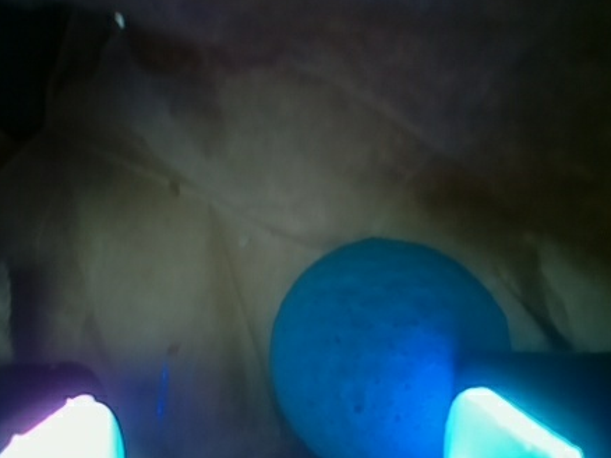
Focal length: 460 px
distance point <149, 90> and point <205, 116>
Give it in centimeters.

~1.2 cm

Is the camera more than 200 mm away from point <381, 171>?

no

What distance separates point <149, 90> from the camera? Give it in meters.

~0.090 m

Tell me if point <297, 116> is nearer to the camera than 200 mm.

yes

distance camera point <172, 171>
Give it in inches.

~3.7 in

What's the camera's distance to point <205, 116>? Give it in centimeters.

~9.2 cm

